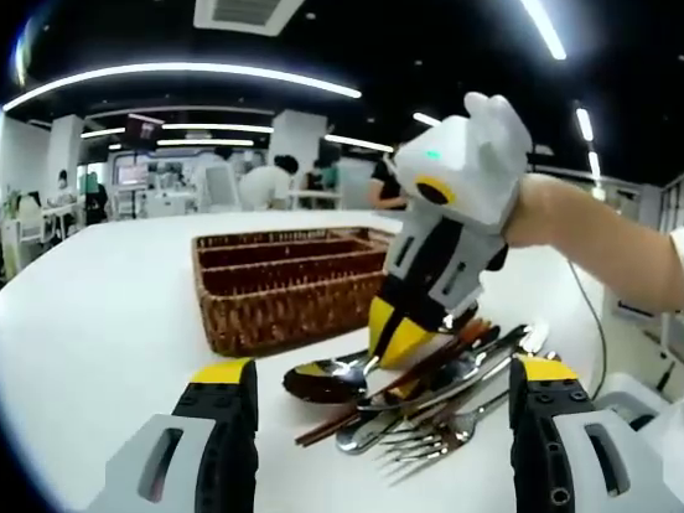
(1) how about point column 218, row 346, is it farther than 10cm from the camera
Format: JSON
Solution: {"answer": true}
(2) Guess how far point column 442, row 223 is from the lens. (in centimeters) Format: JSON
Solution: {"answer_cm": 18.1}
(3) distance from camera to point column 367, row 315, in centimeters? Format: JSON
Solution: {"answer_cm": 26.2}
